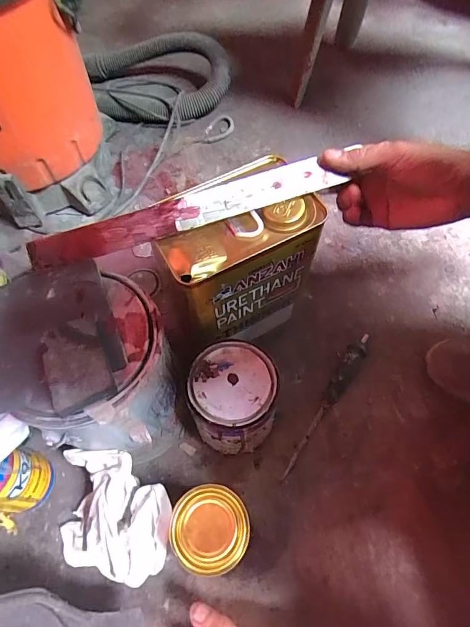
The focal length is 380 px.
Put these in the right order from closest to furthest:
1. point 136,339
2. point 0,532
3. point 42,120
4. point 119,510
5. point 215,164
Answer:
1. point 136,339
2. point 119,510
3. point 0,532
4. point 42,120
5. point 215,164

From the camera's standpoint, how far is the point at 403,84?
805 mm

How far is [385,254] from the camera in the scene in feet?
2.093

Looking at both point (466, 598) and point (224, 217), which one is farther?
point (466, 598)

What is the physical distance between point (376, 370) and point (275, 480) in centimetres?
20.7

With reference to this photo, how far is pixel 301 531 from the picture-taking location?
45.5 cm

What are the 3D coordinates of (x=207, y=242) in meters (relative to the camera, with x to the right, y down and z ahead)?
(-0.026, -0.068, 0.370)

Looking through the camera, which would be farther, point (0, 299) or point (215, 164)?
point (215, 164)

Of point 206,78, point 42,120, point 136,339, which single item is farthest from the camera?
point 206,78

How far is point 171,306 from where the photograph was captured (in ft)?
2.052

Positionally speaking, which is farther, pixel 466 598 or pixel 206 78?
pixel 206 78

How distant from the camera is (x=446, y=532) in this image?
17.75 inches

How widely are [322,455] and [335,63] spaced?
0.807 meters

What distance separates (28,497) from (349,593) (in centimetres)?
37.6

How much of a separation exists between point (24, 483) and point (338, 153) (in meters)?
0.478

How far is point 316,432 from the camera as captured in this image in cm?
50.3

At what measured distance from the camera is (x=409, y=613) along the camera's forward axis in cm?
41.2

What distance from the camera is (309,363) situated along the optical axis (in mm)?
556

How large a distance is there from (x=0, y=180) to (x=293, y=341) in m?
0.511

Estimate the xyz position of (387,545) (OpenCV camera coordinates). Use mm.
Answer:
(177, 270, 446)

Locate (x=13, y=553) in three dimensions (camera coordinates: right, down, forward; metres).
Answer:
(-0.259, 0.281, 0.450)

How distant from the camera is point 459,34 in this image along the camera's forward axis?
2.812ft

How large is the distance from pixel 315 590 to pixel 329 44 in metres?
0.935
